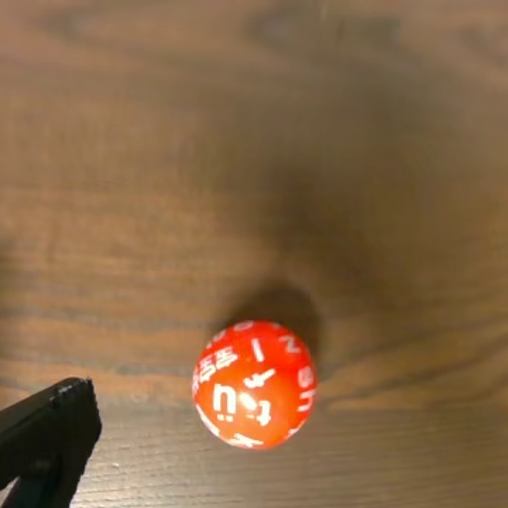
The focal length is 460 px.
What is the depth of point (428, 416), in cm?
27.9
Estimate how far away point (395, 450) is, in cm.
27.1
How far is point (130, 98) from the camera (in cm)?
28.7
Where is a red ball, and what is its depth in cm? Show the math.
Position in the image: (256, 374)
Endpoints: (254, 322), (254, 448)
Apparent size = 448 - 322 = 126 px
Physical size ≈ 5.7 cm
Distance from the camera = focal length × physical size / apparent size = 460 × 5.7 / 126 = 20.8 cm
